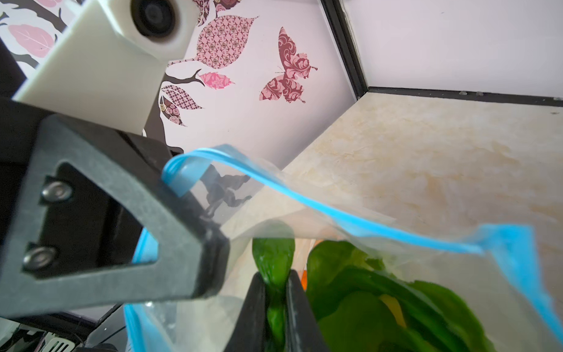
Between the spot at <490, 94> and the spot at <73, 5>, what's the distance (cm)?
78.0 cm
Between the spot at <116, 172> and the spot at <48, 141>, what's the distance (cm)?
3.2 cm
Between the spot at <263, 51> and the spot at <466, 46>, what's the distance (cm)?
41.5 cm
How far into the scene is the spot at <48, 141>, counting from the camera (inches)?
2.7 in
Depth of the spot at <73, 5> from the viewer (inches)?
13.5 in
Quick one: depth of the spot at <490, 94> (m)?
0.386 m
